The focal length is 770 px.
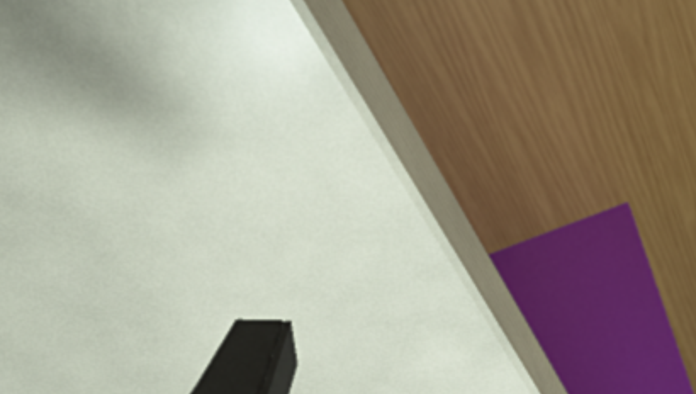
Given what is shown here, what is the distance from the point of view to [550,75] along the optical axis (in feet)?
3.63

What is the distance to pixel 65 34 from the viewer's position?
0.586 ft

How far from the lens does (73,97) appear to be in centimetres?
18.7

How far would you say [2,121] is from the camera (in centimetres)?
19.3

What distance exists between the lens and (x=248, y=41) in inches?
6.85

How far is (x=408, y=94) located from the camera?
1.15m

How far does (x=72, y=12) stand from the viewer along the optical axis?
0.18 meters

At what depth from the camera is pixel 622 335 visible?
39.34 inches
